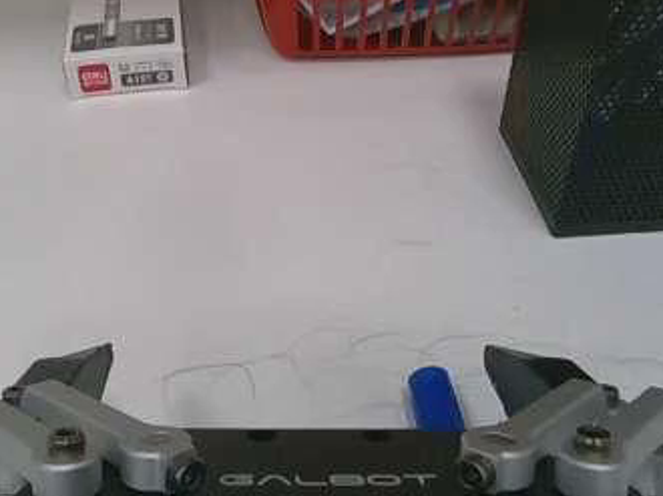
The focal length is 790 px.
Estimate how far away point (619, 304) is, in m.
0.27
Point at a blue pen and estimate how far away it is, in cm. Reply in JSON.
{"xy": [432, 396], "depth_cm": 22.8}
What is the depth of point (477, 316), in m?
0.27
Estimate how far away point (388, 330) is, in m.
0.27
